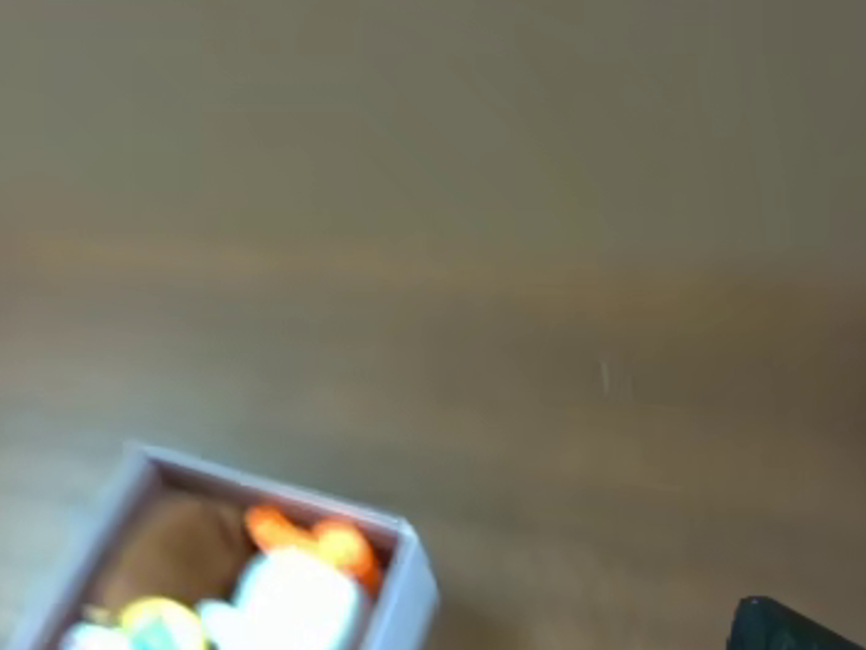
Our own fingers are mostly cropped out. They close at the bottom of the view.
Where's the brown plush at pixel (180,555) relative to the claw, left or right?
left
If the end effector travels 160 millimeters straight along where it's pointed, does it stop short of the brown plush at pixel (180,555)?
Yes
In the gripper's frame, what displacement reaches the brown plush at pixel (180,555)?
Left 102 millimeters / down 238 millimeters / forward 297 millimeters
